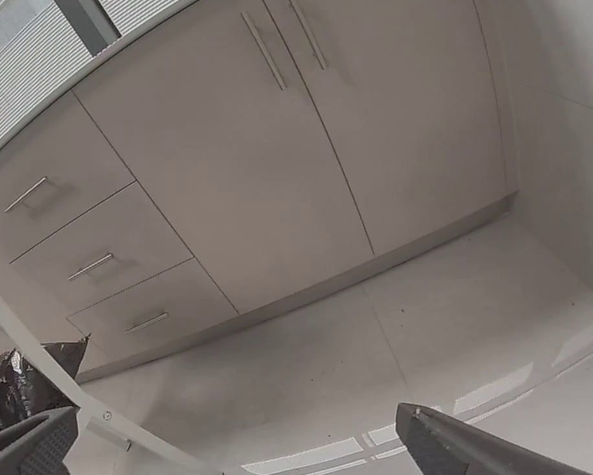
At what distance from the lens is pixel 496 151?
0.73 m

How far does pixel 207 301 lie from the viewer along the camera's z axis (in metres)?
0.83

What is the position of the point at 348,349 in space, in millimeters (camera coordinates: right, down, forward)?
(133, 269, 803)

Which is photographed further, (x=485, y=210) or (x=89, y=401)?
(x=485, y=210)

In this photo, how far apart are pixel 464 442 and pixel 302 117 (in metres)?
0.61

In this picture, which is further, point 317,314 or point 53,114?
point 317,314

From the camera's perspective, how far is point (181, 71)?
52.8cm

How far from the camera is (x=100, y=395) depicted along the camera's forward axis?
3.195 ft

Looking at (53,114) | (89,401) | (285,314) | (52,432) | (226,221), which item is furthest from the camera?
(285,314)

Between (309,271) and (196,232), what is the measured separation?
0.29 metres

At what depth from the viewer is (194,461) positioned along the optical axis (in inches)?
22.91

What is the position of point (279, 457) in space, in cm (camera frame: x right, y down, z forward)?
(-2.0, 47.1, 64.5)

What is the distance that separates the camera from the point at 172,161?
0.62 metres

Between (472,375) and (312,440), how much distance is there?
35.6 cm

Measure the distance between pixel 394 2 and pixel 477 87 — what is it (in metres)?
0.25

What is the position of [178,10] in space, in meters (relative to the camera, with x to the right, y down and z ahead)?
(-0.181, -0.380, 0.470)

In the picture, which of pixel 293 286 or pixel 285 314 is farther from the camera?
pixel 285 314

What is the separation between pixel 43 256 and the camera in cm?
66.7

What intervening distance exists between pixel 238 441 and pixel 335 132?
712mm

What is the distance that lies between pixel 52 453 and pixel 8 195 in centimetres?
77.2

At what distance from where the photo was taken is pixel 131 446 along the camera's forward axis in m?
0.78

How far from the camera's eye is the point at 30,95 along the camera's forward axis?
0.84 meters

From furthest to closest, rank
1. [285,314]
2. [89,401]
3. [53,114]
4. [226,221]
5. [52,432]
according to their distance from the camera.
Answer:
[285,314] > [226,221] > [53,114] > [89,401] > [52,432]
